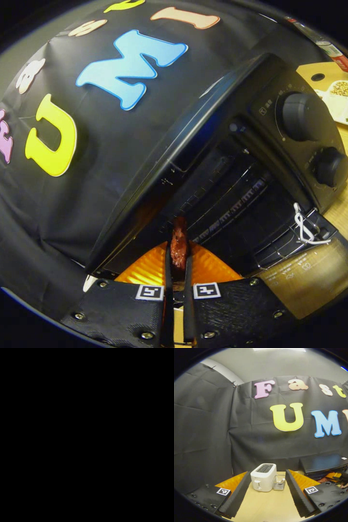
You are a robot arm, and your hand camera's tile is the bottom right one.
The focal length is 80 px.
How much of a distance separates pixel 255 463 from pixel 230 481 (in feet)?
2.54

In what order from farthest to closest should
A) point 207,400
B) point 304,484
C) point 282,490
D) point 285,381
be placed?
point 285,381, point 207,400, point 282,490, point 304,484

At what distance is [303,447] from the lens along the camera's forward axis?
2.206 feet

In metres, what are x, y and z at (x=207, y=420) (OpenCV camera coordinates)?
(-0.530, -0.163, 0.619)

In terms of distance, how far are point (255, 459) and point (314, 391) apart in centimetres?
120.2

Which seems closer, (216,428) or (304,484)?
(304,484)

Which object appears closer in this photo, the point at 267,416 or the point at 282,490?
the point at 282,490

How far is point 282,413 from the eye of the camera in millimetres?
760

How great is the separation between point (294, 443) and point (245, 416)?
2.119 ft

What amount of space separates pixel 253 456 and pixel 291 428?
0.53 m

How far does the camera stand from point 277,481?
0.42 m

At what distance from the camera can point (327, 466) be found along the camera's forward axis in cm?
28.1

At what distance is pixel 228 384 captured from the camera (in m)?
0.94

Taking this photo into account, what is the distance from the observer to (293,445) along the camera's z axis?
0.71m

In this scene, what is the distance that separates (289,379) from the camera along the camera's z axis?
77.2 centimetres

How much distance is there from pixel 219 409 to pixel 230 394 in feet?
1.34

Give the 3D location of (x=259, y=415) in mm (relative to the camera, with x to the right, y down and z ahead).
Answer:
(-25, -250, 840)

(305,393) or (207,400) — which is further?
(305,393)

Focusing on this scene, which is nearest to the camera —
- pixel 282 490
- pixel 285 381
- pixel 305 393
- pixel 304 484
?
pixel 304 484

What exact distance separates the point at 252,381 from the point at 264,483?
4.701 ft

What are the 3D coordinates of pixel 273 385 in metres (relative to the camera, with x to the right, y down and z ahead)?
(0.151, -0.783, 0.849)

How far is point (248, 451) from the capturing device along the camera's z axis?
82.9 centimetres

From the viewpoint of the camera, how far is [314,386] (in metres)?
0.65
